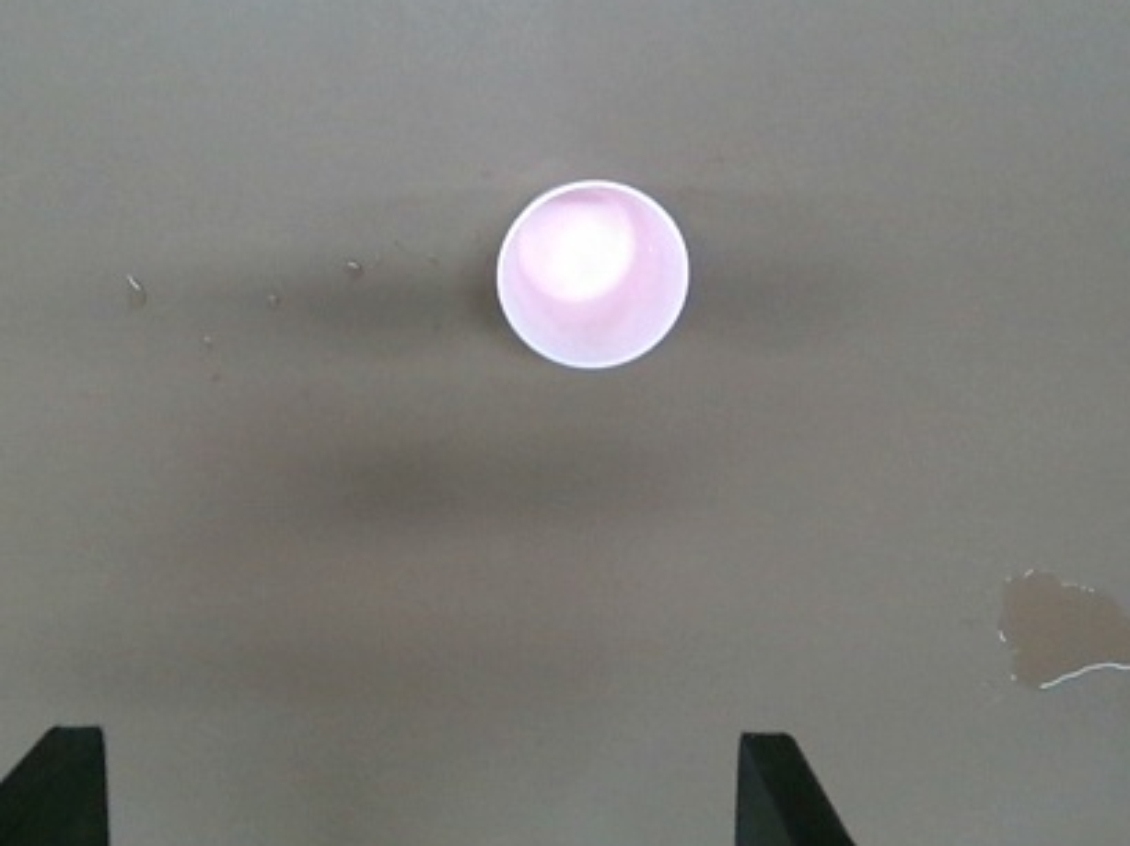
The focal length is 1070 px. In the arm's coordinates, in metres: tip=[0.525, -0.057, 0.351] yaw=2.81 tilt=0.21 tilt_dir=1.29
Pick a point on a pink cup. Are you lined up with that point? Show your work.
Pink cup: pixel (592, 258)
Going straight down, the gripper lands at: (463, 262)
Offset right in the picture ≈ 0.060 m
Offset up in the picture ≈ 0.005 m
Picture right, in the arm's axes = (cos(yaw), sin(yaw)) = (cos(2.81), sin(2.81)) = (-0.946, 0.326)
Picture up, in the arm's axes = (-sin(yaw), cos(yaw)) = (-0.326, -0.946)
Move = offset right * picture right + offset up * picture up = 0.060 * (-0.946, 0.326) + 0.005 * (-0.326, -0.946) = (-0.058, 0.015) m
Goal = tip + move = (0.525, -0.057) + (-0.058, 0.015) = (0.467, -0.042) m
Length of the move = sqrt((-0.058)^2 + 0.015^2) = 0.060 m
Lined up (within 0.02 m)? 0.060 >= 0.02, so no
